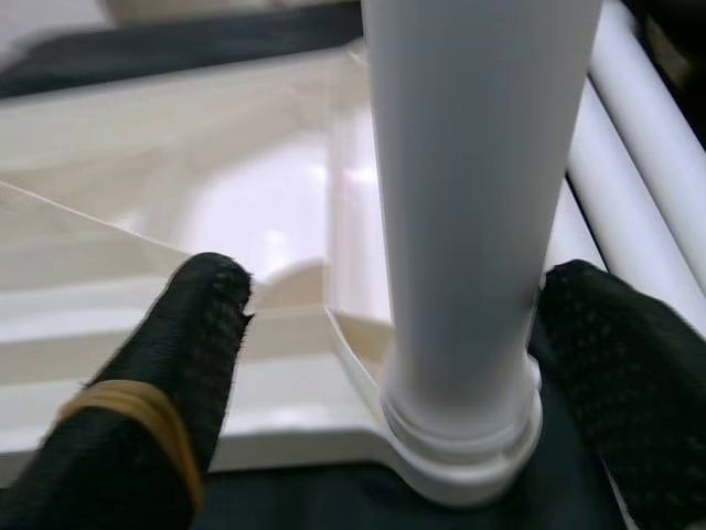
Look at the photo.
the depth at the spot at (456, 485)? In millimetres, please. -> Close to 142 mm.
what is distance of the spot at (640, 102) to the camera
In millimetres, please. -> I'd say 304 mm.
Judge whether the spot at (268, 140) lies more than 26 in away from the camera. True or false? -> false
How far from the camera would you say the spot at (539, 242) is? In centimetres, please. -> It's 8.7 cm away.
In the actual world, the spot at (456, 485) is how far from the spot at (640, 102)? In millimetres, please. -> 286 mm or so.
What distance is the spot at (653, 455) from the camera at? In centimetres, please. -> It's roughly 6.5 cm from the lens.
